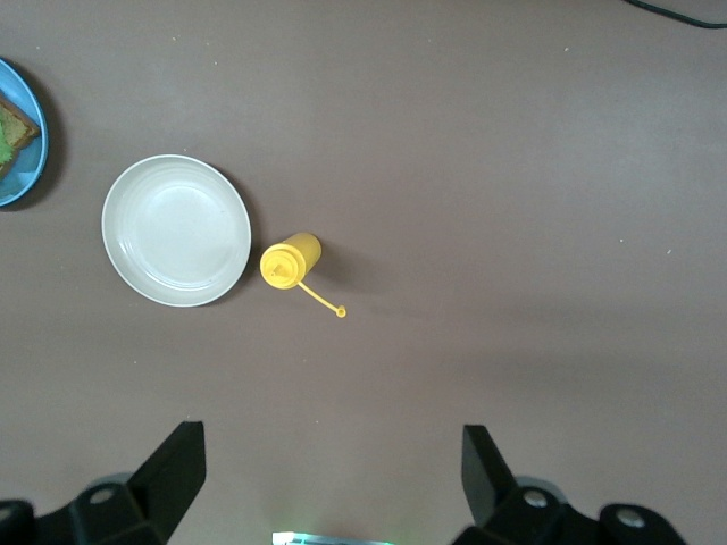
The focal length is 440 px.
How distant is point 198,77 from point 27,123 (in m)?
0.23

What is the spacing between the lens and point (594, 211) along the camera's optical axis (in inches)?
22.36

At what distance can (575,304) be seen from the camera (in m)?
0.59

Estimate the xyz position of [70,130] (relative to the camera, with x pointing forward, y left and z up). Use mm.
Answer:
(574, 390, 191)

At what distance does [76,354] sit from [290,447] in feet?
1.12

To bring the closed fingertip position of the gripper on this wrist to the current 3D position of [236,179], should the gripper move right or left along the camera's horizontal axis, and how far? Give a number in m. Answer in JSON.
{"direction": "left", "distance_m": 0.160}

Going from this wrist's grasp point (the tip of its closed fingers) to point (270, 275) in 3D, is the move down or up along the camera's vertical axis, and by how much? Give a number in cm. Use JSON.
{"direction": "up", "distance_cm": 5.9}

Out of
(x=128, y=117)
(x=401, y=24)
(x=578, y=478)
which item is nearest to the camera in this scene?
(x=401, y=24)

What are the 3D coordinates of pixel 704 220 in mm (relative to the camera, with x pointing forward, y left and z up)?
(565, -439, 69)

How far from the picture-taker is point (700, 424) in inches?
24.47

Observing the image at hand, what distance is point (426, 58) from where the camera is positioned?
0.54 m

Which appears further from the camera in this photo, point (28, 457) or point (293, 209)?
point (28, 457)

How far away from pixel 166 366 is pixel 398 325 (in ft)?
1.12

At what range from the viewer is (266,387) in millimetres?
637

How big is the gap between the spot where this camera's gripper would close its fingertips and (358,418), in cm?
50.1

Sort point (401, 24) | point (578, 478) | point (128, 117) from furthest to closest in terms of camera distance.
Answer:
point (578, 478) > point (128, 117) > point (401, 24)

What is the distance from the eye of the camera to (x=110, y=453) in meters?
0.67

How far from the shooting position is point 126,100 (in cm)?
56.4

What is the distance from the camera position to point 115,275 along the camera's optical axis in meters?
0.61

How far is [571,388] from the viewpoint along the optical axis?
61.9cm

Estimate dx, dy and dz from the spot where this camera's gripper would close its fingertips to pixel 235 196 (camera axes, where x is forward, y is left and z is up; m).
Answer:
(0.401, 0.157, 0.159)

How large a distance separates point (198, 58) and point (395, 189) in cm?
29.8

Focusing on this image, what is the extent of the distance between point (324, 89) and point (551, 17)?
0.943ft

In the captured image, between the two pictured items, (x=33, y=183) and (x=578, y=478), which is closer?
(x=33, y=183)

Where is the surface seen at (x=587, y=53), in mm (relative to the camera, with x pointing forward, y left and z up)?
(531, -270, 269)

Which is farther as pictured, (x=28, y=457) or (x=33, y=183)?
(x=28, y=457)

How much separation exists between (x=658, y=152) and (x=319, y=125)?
1.410 feet
